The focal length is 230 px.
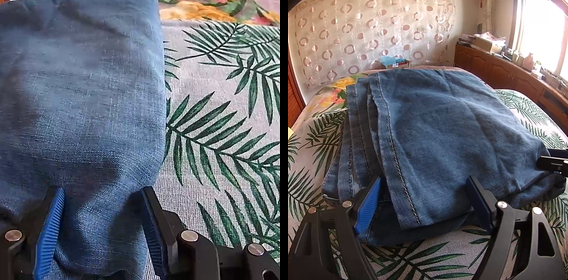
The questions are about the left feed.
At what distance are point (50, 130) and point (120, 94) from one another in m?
0.05

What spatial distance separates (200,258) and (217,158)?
0.08 metres

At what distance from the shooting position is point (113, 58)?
6.16 inches

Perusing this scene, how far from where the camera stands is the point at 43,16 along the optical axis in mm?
188

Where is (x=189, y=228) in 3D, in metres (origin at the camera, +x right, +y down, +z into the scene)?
(0.028, 0.047, 0.113)

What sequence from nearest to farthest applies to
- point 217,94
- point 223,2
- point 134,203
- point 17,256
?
1. point 17,256
2. point 134,203
3. point 217,94
4. point 223,2

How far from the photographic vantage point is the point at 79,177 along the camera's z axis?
0.367ft

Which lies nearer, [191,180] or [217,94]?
[191,180]

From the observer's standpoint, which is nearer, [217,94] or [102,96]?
[102,96]

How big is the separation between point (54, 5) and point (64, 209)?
0.667 feet

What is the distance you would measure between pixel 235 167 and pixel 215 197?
0.02 metres

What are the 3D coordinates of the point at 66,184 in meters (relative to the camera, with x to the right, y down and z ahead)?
(-0.038, 0.023, 0.111)

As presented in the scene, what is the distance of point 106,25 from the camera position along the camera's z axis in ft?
0.57

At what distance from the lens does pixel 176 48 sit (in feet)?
0.66

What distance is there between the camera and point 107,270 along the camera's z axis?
0.307ft

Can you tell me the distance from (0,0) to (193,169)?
2.16 m

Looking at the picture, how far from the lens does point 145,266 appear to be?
9.9cm

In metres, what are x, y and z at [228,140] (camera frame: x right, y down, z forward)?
(0.059, 0.001, 0.141)

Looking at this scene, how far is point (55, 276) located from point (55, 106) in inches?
3.81

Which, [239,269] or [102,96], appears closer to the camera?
[239,269]

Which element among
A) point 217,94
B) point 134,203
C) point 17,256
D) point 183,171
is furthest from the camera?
point 217,94

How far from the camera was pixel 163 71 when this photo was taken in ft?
0.53

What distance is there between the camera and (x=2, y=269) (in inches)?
2.05
